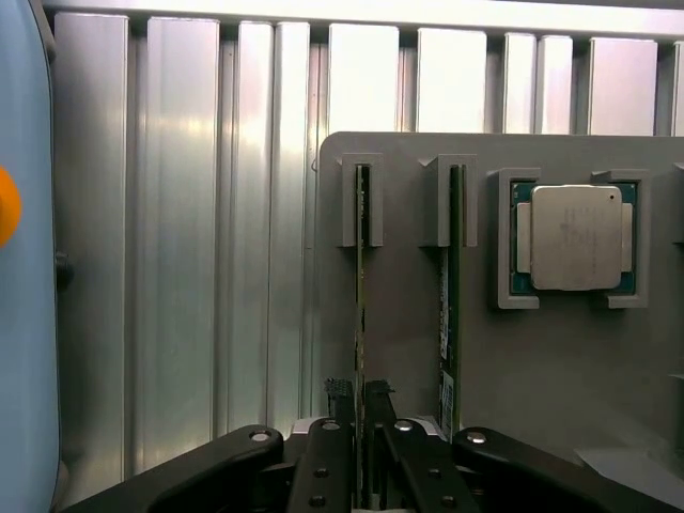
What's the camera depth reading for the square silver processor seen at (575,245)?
171 millimeters
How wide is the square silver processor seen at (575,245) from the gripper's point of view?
38 millimeters
